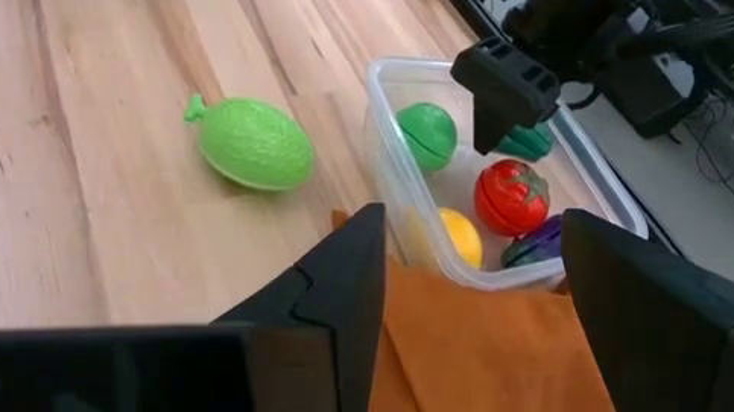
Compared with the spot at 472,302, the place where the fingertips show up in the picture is higher.
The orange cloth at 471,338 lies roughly 15.1 centimeters from the fingertips.
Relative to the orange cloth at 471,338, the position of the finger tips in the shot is higher.
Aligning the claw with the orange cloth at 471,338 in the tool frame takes 1.3 centimeters right and 11.6 centimeters down.
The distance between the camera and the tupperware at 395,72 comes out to 33.9 centimeters.
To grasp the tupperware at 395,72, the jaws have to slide left.
